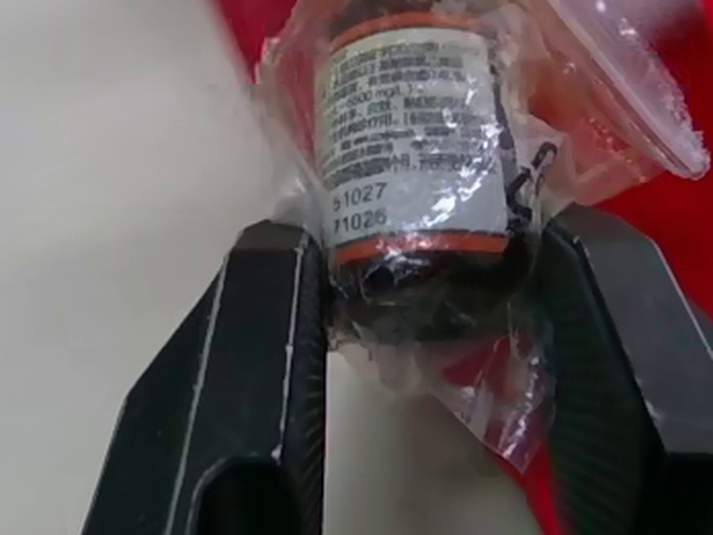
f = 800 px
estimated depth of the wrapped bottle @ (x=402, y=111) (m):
0.084
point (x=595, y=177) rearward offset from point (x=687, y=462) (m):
0.039
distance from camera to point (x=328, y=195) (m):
0.088
